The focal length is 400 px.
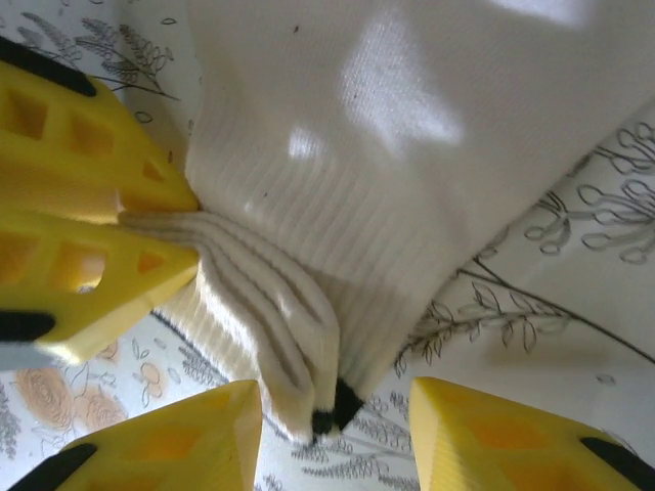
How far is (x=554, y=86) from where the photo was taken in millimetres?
73

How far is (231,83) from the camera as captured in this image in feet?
0.325

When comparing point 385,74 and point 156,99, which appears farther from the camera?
point 156,99

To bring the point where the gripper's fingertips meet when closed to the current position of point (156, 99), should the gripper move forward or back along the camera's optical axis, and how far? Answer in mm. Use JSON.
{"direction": "forward", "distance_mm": 20}

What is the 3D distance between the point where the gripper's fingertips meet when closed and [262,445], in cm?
5.0

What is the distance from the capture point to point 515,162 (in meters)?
0.077

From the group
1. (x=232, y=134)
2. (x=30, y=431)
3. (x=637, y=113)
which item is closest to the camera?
(x=637, y=113)

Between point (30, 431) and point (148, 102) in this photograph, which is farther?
point (30, 431)

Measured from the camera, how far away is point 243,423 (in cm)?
7.7

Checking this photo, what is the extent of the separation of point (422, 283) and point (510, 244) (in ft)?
0.065

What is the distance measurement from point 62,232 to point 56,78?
37 mm

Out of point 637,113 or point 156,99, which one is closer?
point 637,113

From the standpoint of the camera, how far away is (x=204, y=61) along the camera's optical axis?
0.104m

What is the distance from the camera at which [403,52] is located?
8.0 centimetres

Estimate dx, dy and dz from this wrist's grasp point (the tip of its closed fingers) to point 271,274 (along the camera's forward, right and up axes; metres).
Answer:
(0.000, -0.015, 0.029)

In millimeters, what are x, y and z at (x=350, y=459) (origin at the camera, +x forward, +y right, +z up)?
(114, 6, -61)

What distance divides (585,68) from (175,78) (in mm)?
97

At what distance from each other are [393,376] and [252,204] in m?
0.056

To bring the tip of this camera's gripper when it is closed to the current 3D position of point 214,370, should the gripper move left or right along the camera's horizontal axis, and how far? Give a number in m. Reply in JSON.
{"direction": "left", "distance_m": 0.039}

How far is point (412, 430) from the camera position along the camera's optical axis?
91 millimetres

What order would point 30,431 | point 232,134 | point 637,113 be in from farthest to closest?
1. point 30,431
2. point 232,134
3. point 637,113

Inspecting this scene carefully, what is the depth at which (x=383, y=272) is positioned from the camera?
8.8cm

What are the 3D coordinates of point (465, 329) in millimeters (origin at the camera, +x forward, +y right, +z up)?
(91, 31, -19)

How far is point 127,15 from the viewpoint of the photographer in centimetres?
11.1

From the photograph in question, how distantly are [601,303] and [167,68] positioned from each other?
0.120 meters

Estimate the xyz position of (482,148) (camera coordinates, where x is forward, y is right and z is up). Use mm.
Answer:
(78, 30, 19)
